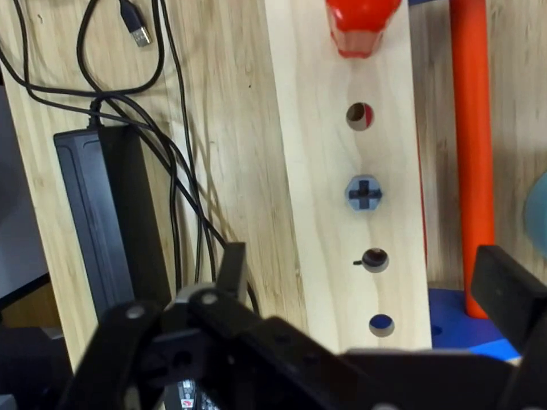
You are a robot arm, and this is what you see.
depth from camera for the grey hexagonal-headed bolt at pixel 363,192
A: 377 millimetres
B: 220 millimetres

B

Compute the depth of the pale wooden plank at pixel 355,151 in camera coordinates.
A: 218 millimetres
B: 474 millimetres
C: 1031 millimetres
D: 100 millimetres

A

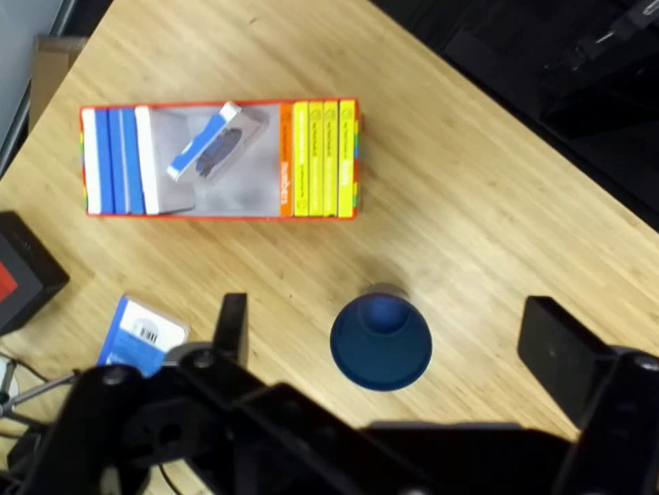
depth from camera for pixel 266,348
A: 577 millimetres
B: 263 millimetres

A

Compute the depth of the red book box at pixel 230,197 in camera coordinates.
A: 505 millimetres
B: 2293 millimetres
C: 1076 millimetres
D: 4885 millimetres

A

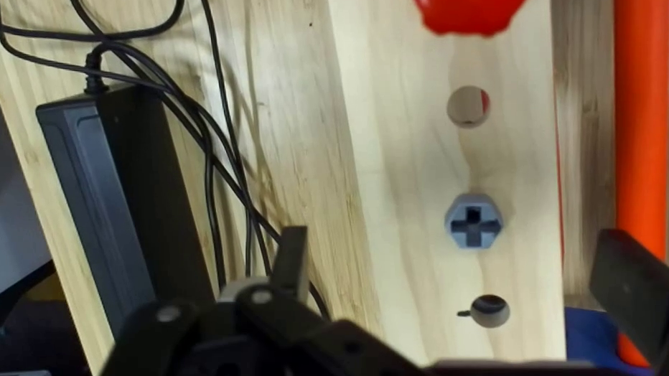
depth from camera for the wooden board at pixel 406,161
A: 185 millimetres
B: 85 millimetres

A

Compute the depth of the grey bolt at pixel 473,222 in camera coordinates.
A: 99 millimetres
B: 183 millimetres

B

